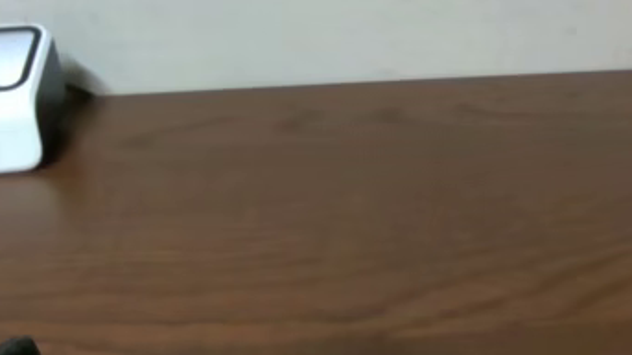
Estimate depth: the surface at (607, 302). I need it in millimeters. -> 334 millimeters
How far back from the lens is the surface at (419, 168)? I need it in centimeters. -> 47 centimeters
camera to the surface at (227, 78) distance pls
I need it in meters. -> 0.62 meters
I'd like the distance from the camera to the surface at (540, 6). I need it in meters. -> 0.59 meters
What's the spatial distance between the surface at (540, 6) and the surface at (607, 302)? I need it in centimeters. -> 36 centimeters
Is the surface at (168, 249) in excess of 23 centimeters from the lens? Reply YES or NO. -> YES
